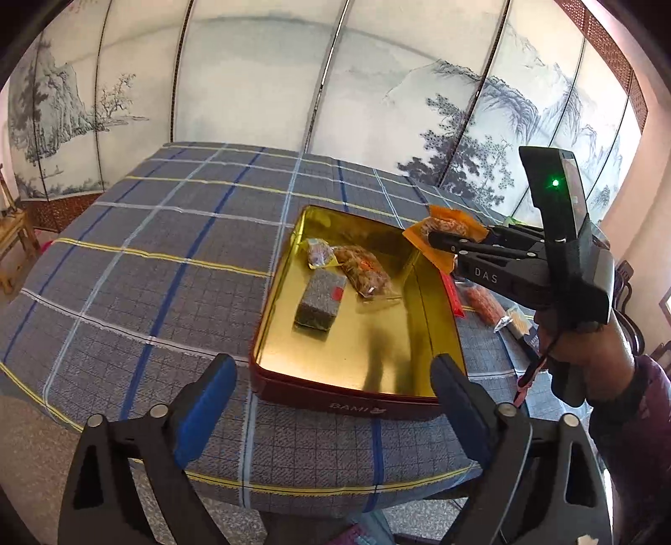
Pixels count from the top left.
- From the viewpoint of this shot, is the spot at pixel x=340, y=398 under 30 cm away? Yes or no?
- yes
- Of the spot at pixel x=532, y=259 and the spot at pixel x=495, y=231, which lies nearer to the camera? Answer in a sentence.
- Pretty sure it's the spot at pixel x=532, y=259.
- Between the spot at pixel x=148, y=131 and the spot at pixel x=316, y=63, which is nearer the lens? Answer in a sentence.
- The spot at pixel x=316, y=63 is in front.
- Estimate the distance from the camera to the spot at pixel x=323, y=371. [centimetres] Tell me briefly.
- Around 22.1 cm.
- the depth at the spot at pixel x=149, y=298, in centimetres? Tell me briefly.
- 21.9 cm, roughly.
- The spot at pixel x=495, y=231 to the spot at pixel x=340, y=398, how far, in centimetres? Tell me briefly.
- Straight line: 20.6 cm.
